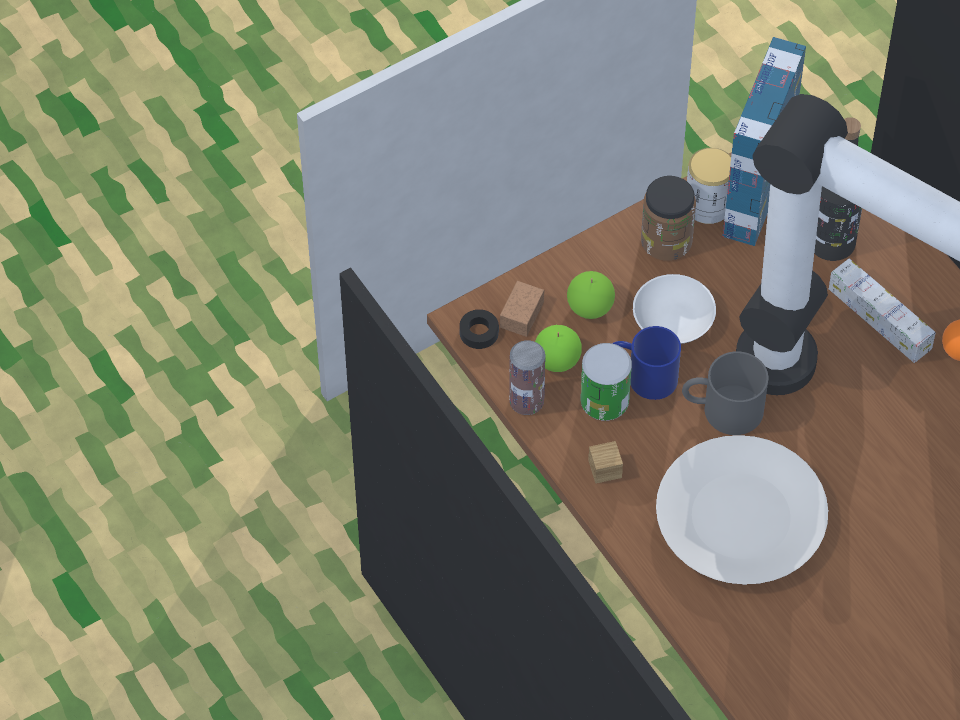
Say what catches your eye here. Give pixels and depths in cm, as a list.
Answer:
- can [709,183]: 474.1 cm

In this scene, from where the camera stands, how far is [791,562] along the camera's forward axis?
14.691 ft

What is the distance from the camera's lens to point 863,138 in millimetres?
5810

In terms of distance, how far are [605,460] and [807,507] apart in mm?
308

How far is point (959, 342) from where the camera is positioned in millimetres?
4645

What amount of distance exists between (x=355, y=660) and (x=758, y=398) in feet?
3.338

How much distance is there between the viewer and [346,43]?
19.486 ft

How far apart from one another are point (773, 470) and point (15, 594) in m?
1.451

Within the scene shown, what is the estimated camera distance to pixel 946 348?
466.5 cm

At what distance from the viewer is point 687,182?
472.0 centimetres

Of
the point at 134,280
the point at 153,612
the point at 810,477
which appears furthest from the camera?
the point at 134,280

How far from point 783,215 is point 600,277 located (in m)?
0.460

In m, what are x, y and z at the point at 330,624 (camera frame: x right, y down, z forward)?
(-0.257, 0.455, 5.247)

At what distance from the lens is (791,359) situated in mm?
4625

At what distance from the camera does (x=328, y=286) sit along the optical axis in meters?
5.204

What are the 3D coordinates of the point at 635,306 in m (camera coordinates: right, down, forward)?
(0.240, -0.083, 4.714)

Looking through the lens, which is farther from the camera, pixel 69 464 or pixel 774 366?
pixel 69 464

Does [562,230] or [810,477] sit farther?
[562,230]
